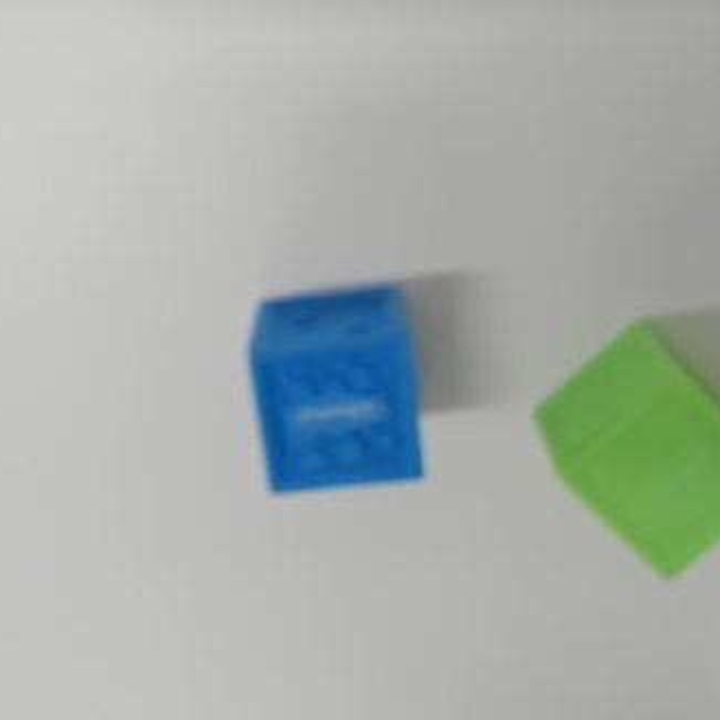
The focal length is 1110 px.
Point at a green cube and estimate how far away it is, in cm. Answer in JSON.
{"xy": [648, 448], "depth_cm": 37.0}
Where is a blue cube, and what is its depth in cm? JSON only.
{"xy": [332, 354], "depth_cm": 36.5}
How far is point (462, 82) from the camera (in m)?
0.392
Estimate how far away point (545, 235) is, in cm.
40.5
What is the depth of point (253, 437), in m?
0.428
